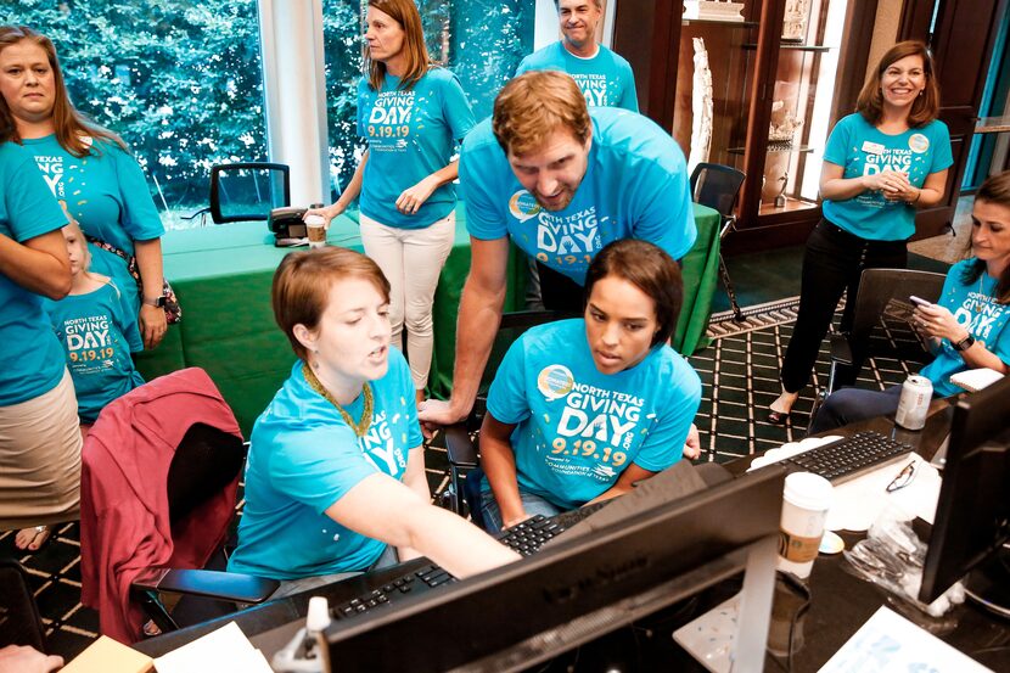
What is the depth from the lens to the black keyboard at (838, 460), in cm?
167.8
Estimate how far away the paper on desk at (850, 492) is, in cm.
157.1
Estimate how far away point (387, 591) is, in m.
1.211
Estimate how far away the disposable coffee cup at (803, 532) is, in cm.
125.5
